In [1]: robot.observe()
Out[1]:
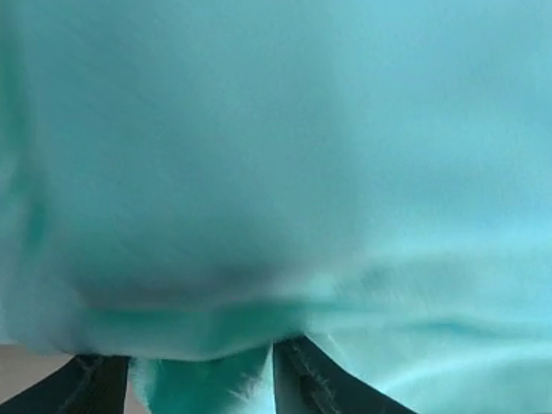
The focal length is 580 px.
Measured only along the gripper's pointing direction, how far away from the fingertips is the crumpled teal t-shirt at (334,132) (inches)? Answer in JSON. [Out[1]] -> {"estimate_in": 0.6}
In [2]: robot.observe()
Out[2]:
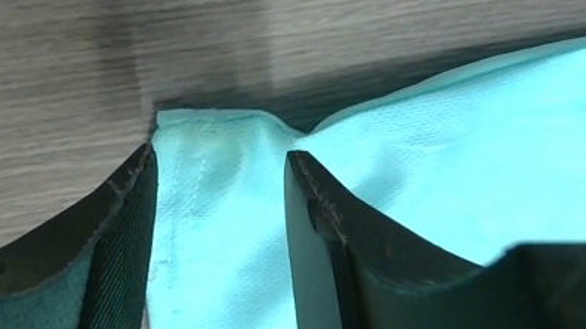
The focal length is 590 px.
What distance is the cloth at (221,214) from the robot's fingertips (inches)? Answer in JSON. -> {"estimate_in": 1.5}
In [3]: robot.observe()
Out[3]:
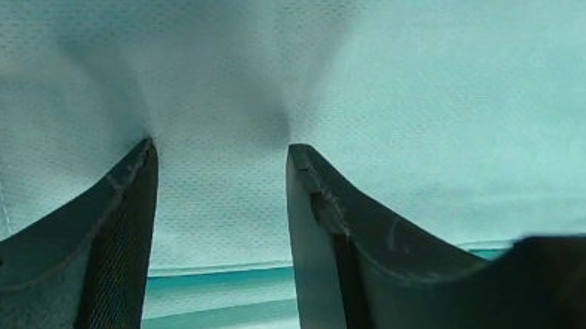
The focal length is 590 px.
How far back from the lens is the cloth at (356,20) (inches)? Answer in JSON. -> {"estimate_in": 5.3}
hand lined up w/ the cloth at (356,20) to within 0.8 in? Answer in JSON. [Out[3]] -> {"estimate": false}
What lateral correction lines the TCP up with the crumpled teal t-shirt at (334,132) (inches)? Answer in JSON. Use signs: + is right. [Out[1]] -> {"right_in": 1.1}
